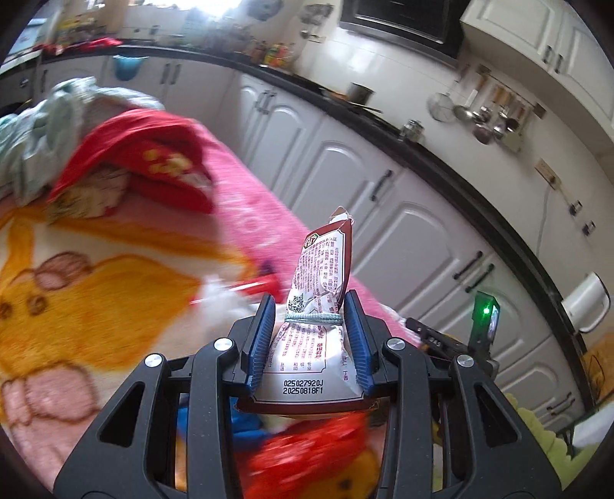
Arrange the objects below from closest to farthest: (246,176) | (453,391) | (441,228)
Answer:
(453,391) < (246,176) < (441,228)

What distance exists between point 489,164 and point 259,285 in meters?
1.28

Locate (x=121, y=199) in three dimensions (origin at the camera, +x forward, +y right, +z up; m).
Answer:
(0.260, -0.267, 0.065)

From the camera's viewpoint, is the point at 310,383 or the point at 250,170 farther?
the point at 250,170

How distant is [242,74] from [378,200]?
116.7 centimetres

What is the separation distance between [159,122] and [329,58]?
1.68 metres

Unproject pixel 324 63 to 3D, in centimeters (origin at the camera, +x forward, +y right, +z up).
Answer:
(138.8, 13.1, 134.9)

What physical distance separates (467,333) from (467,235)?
348 millimetres

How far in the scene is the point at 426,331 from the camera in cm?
28.6

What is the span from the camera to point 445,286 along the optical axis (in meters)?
0.69

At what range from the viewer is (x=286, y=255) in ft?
1.15

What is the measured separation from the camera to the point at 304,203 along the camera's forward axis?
1043 millimetres

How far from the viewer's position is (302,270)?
136 millimetres

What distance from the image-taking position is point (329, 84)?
1415mm

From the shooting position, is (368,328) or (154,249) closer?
(368,328)

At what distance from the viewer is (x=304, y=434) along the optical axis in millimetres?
137

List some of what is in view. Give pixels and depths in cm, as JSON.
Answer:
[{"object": "pink blanket", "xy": [246, 192], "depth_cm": 41.8}, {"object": "red cloth", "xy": [146, 154], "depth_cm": 22.9}, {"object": "green light", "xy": [486, 311], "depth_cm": 23.2}]

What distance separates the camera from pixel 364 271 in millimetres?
903
